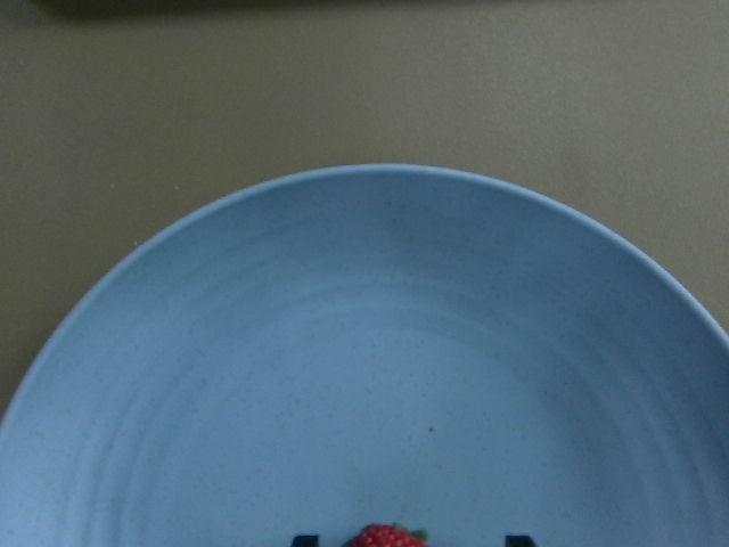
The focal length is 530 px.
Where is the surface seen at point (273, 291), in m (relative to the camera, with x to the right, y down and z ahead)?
(-0.030, 0.006, 0.170)

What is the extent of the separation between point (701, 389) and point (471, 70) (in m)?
0.129

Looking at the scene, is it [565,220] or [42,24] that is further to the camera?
[42,24]

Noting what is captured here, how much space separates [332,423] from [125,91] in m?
0.145

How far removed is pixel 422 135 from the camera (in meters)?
0.190

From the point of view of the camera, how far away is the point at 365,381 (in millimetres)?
169

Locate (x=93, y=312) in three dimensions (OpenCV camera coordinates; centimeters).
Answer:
(-7.7, 1.2, 14.9)

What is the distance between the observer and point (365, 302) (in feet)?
0.563

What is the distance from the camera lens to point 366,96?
0.635ft

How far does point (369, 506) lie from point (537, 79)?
15.8 cm

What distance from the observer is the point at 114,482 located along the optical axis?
0.517ft

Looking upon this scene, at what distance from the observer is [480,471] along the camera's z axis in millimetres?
163

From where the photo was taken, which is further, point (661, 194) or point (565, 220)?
point (661, 194)

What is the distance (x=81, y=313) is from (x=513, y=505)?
0.139 m

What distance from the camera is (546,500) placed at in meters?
0.160

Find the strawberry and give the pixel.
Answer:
[387, 536]

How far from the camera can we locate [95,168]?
194 mm

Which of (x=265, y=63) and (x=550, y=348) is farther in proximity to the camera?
(x=265, y=63)
